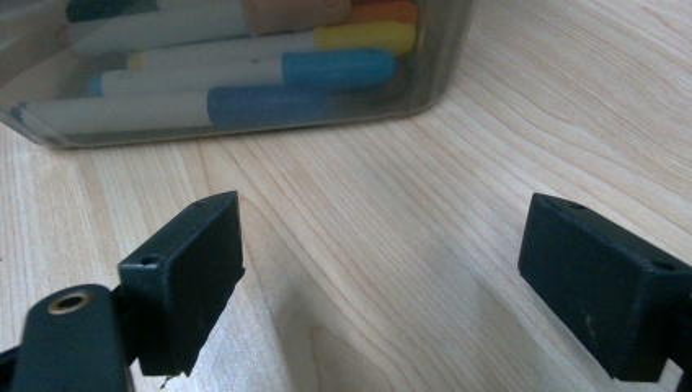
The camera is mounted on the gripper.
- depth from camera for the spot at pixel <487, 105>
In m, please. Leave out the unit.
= 0.155
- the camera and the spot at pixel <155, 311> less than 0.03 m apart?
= no
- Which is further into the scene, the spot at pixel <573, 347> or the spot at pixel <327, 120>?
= spot at pixel <327, 120>
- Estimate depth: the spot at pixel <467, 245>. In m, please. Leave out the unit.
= 0.121
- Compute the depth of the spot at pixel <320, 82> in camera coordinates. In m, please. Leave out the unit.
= 0.137
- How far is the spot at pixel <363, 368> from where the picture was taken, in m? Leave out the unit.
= 0.103
